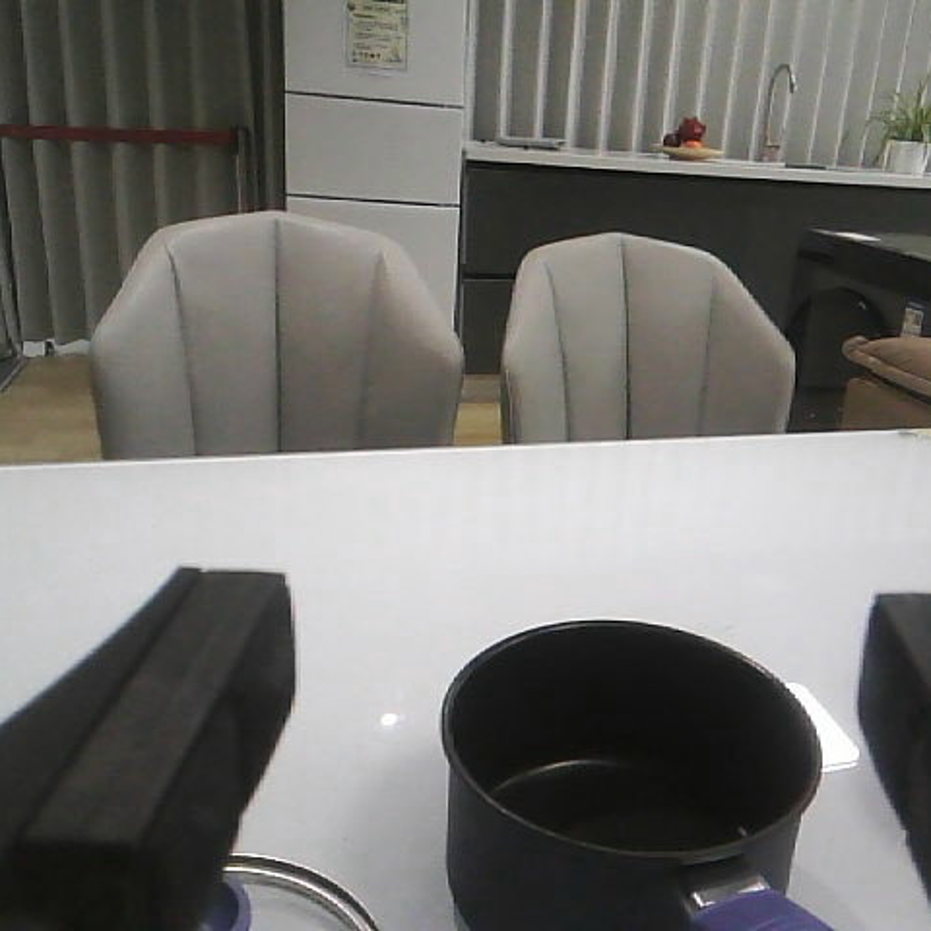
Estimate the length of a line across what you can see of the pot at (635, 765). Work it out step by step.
True size ≈ 15.2 cm
Edges: (450, 775), (819, 775)
Apparent size = 819 − 450 = 369 px
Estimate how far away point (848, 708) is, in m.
0.601
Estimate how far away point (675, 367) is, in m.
1.530
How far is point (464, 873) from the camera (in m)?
0.403
